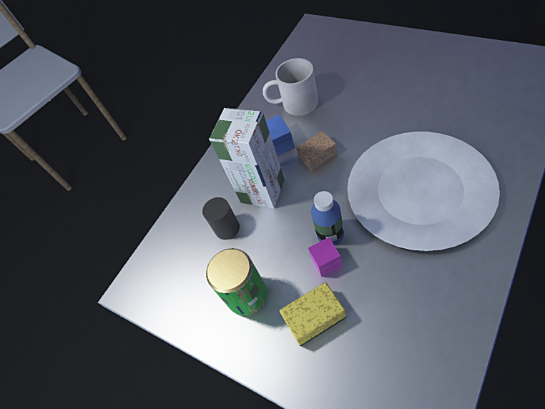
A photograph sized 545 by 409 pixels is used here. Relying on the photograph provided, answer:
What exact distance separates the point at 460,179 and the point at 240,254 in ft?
1.39

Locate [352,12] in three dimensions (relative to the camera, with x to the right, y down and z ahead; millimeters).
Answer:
(465, -1110, 2518)

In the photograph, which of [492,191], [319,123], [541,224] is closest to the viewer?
[492,191]

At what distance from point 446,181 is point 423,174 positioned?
0.04 meters

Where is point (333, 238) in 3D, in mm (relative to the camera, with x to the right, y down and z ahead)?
(105, 59, 751)

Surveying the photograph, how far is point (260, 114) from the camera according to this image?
0.71 meters

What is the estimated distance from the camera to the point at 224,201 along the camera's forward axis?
0.79m

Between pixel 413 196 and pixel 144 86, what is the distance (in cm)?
213.6

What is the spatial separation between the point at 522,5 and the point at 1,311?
291.2cm

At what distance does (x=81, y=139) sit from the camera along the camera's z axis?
2413 millimetres

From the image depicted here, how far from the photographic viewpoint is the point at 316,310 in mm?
676

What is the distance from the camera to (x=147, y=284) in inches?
31.78

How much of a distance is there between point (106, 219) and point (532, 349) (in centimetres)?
179.1

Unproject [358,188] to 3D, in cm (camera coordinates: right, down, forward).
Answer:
(16.0, -3.0, 81.0)

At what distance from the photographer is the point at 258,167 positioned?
2.412 ft

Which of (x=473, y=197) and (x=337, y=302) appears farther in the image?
(x=473, y=197)

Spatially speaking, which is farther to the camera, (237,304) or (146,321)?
(146,321)

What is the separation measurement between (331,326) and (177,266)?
30.8cm

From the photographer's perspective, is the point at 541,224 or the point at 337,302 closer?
the point at 337,302

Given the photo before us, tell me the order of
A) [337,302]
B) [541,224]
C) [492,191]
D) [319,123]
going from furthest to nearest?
[541,224] > [319,123] > [492,191] > [337,302]

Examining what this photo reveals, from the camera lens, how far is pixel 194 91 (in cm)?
242.9

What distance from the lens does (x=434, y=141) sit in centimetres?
83.1

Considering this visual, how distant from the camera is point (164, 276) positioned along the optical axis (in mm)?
809
